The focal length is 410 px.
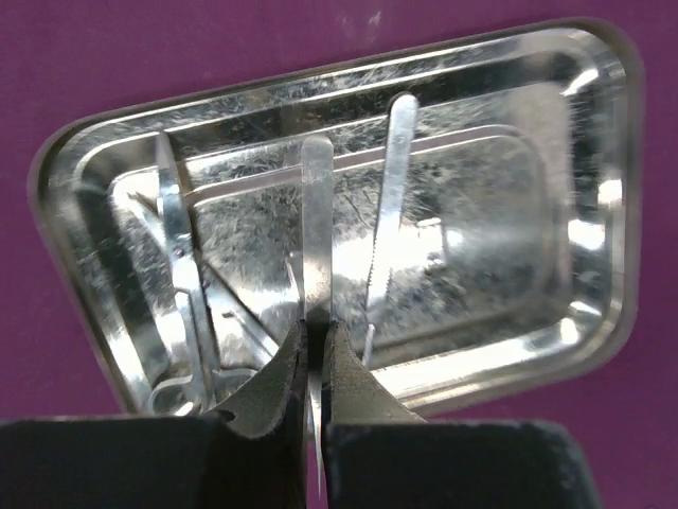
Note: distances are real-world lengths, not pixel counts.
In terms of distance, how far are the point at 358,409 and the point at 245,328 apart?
12.5cm

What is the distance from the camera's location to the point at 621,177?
192 millimetres

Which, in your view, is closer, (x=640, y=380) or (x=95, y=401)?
(x=95, y=401)

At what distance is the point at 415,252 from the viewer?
0.625ft

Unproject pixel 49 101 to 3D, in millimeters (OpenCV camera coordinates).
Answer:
(-113, -60, 156)

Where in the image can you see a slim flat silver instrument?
(316,223)

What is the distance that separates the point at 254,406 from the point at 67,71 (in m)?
0.153

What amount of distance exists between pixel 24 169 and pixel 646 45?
0.867 feet

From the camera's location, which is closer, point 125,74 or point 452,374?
point 125,74

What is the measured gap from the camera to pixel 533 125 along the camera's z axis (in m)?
0.181

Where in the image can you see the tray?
(593, 127)

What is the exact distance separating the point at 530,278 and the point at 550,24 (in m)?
0.112

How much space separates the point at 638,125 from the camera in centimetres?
18.7

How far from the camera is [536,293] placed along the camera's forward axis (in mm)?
205

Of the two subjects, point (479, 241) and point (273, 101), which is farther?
point (479, 241)

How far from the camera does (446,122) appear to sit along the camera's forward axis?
175 mm

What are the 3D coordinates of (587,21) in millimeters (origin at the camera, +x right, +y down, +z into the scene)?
(101, -99, 171)

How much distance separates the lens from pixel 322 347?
11.7 cm

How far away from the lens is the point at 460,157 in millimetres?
181

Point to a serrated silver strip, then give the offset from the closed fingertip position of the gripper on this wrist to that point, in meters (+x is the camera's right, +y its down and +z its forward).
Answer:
(387,212), offset (0.026, -0.044, 0.035)
